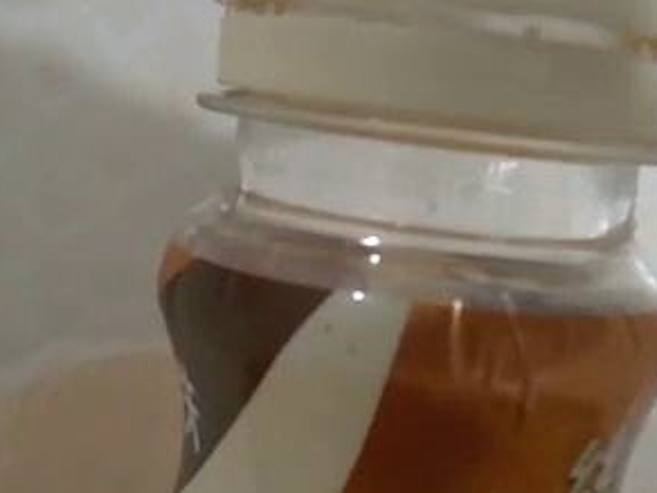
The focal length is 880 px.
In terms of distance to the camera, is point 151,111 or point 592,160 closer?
point 592,160

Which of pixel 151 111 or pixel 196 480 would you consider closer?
pixel 196 480

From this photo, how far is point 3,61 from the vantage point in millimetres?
383

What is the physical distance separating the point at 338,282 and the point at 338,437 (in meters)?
0.01

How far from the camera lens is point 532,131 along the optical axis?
0.206 feet

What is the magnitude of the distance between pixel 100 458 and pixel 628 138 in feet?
0.89

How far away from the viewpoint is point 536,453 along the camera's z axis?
0.195 feet

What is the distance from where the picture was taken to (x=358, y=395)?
0.193ft

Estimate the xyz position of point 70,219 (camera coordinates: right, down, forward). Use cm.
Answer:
(-12.3, -1.2, 42.0)

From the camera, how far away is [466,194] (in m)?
0.06

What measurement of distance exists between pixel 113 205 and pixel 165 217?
0.03m

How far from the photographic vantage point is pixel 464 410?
0.06 m

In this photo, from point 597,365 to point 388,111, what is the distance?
2.3 cm

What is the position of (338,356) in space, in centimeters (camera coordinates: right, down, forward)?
(0.1, 0.7, 5.9)

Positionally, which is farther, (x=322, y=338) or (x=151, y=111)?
(x=151, y=111)

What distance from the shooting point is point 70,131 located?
0.39 meters

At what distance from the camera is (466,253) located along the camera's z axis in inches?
2.50

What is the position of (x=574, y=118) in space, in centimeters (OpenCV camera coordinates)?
(1.7, -0.9, 6.3)

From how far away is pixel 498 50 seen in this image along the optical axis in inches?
2.43
